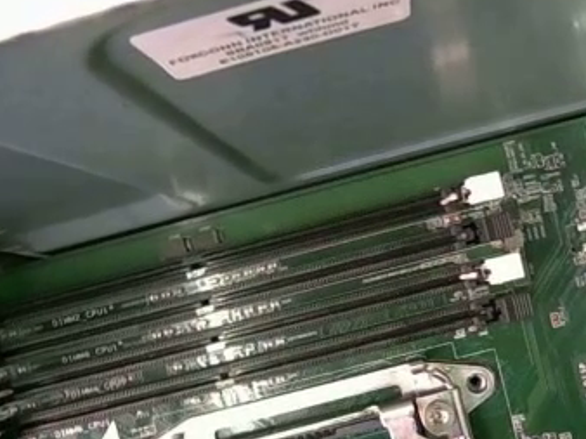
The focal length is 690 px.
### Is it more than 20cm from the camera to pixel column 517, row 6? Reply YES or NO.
NO

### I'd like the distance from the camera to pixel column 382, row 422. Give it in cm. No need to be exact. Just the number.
18

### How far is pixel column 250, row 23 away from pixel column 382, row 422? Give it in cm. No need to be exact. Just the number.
13

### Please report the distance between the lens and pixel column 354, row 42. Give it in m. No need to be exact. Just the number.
0.09

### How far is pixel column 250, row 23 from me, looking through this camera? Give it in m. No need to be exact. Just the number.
0.08

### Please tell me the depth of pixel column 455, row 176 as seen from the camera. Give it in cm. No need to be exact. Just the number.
18

